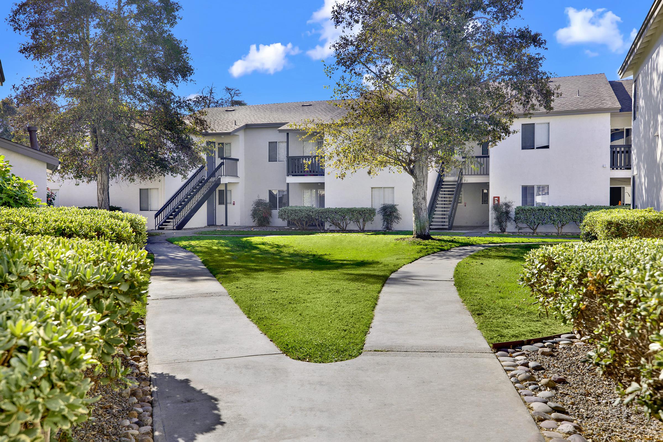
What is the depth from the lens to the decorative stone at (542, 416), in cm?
378.3
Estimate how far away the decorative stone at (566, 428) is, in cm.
355.1
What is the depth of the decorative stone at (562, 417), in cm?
375.4
